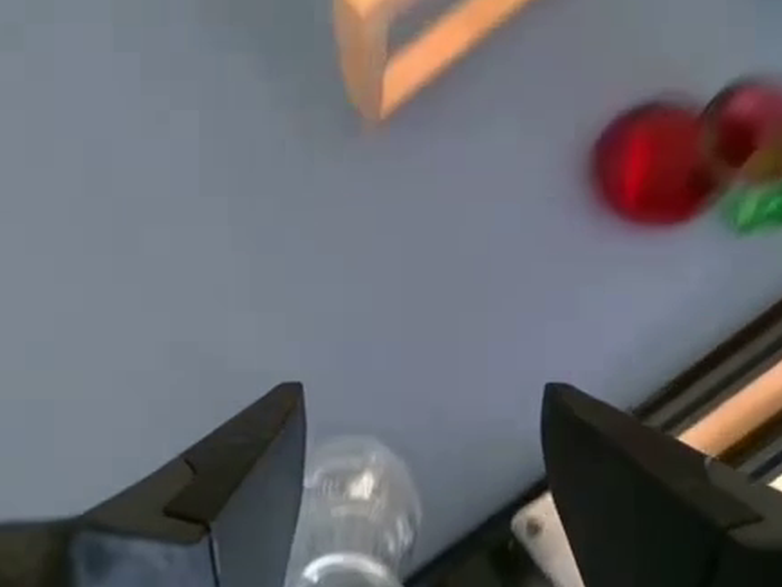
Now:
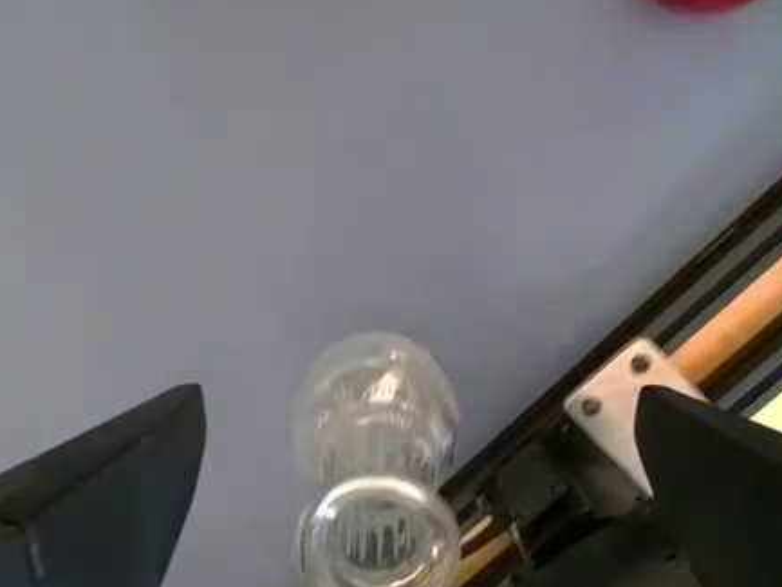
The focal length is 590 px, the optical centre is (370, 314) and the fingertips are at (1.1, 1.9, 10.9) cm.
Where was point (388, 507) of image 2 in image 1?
[353, 585]
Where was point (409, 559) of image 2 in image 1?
out of view
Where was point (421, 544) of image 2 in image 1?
out of view
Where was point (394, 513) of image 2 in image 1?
out of view
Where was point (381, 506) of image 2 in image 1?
[348, 584]
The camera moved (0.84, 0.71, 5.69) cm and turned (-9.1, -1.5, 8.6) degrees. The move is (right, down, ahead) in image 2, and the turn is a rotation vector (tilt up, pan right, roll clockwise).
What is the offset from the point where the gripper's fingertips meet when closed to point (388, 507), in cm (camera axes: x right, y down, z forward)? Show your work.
Same point in image 1: (353, 585)
Lens distortion: small
Corrected for the turn = (353, 585) rotated by (9.1, 1.5, -8.6) degrees = (401, 477)
Shift in y = 477 - 507 = -30 px
Pixels from centre = 477 - 314 = 163 px
Depth = (focal length * move down - pixels from centre * move ahead) / shift = (590 * 0.71 - 163 * 5.69) / (-30) = (418.9 - 927.47) / (-30) = -508.57 / (-30) = 17.0 cm
Right of the camera = (x - centre x) * depth / focal length = (388 - 370) * 17.0 / 590 = 0.5 cm
Down from the camera = (y - centre y) * depth / focal length = (507 - 314) * 17.0 / 590 = 5.6 cm
Offset = (right, down, depth) - fingertips = (0.5, 5.6, 17.0) - (1.1, 1.9, 10.9) = (-0.6, 3.7, 6.1) cm
Between the fingers? no
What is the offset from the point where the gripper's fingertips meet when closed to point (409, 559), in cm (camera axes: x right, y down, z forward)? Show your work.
Same point in image 1: out of view, so can't triangulate
Estimated depth ≈ 18.2 cm
Right of the camera = (x - centre x) * depth / focal length = (409 - 370) * 18.2 / 590 = 1.2 cm
Down from the camera = (y - centre y) * depth / focal length = (559 - 314) * 18.2 / 590 = 7.6 cm
Offset = (right, down, depth) - fingertips = (1.2, 7.6, 18.2) - (1.1, 1.9, 10.9) = (0.1, 5.7, 7.3) cm
Between the fingers? no
